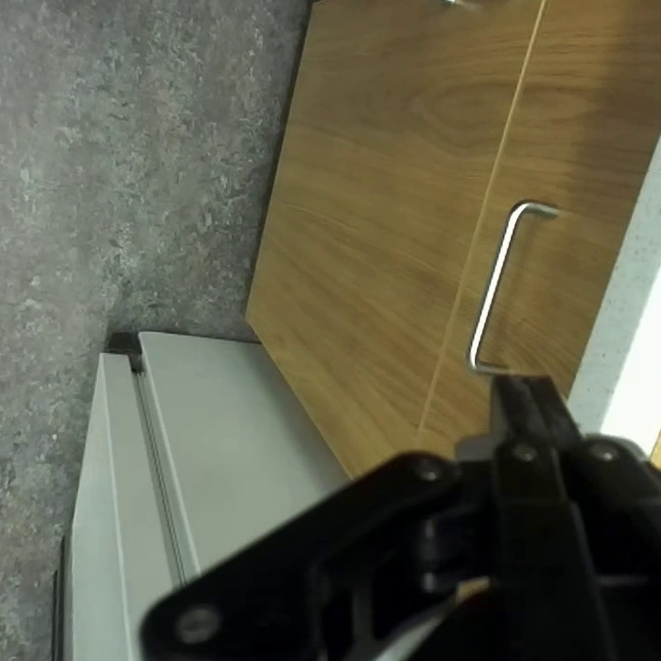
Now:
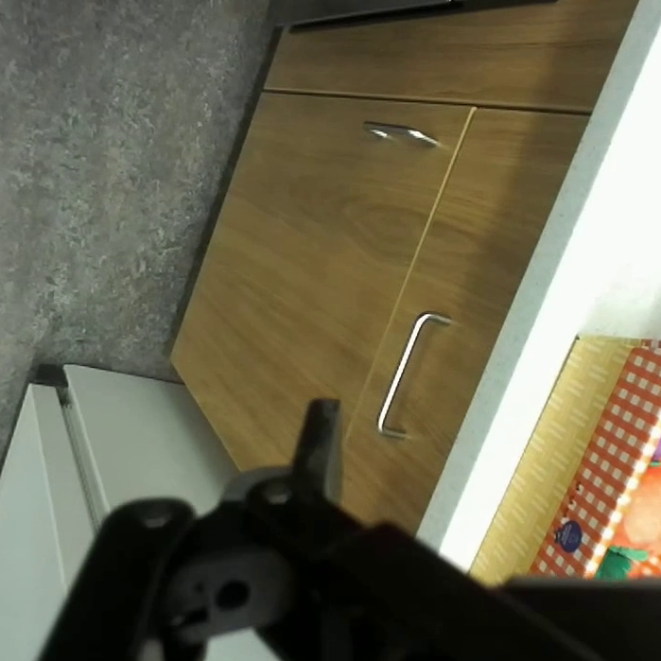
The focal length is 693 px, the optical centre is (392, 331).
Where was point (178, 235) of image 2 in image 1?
[242, 182]
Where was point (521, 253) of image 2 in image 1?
[657, 94]
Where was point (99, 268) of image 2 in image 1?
[163, 225]
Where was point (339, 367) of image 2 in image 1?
[420, 297]
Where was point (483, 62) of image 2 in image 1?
out of view
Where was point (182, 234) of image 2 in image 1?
[246, 181]
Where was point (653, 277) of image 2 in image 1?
out of view
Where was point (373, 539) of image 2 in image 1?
on the gripper
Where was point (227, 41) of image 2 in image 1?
out of view
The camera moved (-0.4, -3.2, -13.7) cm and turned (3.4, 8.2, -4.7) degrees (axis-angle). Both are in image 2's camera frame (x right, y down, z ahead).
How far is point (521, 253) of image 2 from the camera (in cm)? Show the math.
Match in image 1: (657, 94)
Lens distortion: small
With the camera's turn undone = (657, 94) rotated by (-3.4, -8.2, 4.7) degrees = (561, 165)
Parallax in y = 165 - 253 = -88 px
Pixels from centre = 165 - 331 = -166 px
Depth = (focal length * move down - pixels from centre * move ahead) / parallax = (693 * (-3.2) - (-166) * (-13.7)) / (-88) = (-2217.6 - 2274.2) / (-88) = -4491.8 / (-88) = 51.0 cm
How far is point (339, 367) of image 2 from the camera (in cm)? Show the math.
Match in image 1: (420, 297)
Lens distortion: small
With the camera's turn undone = (420, 297) rotated by (-3.4, -8.2, 4.7) degrees = (322, 336)
Parallax in y = 336 - 367 = -31 px
Pixels from centre = 336 - 331 = 5 px
Depth = (focal length * move down - pixels from centre * move ahead) / parallax = (693 * (-3.2) - 5 * (-13.7)) / (-31) = (-2217.6 - (-68.5)) / (-31) = -2149.1 / (-31) = 69.3 cm
